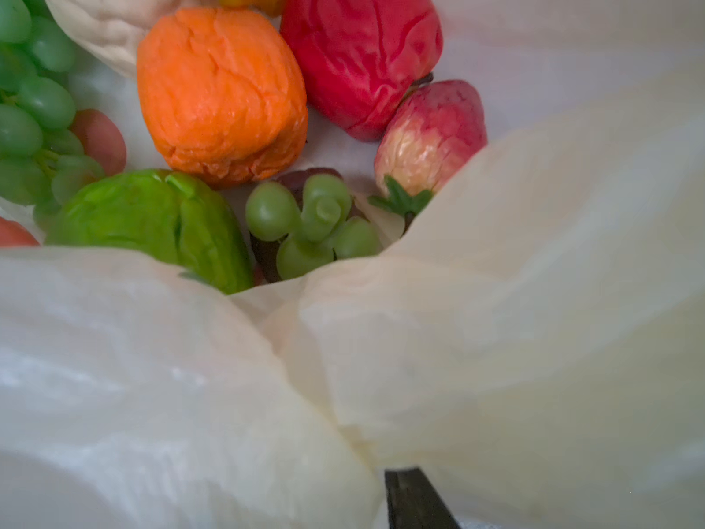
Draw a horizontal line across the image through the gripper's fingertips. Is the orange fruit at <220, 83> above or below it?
above

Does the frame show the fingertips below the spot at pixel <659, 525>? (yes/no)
no

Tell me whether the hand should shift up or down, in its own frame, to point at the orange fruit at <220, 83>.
up

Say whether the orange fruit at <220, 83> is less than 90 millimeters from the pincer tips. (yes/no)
no

